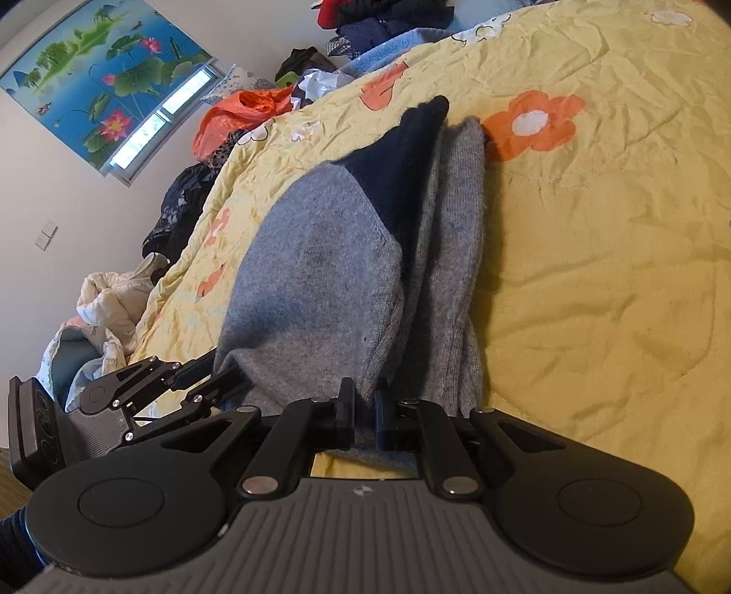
**Question:** How far off is the point at (287,317) from whoever took this picture in cm?
**Answer:** 20.6

**Question:** Which of the point at (296,165) and the navy panel is the camera farther from? Write "absent" for anything that's not in the picture.
**Answer:** point at (296,165)

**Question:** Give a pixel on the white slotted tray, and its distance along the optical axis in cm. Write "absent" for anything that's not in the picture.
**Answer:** absent

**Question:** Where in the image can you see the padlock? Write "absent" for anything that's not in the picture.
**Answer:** absent

**Question:** How far into the scene is the point at (462,345), counting from the camera in cm?
**Answer:** 14.8

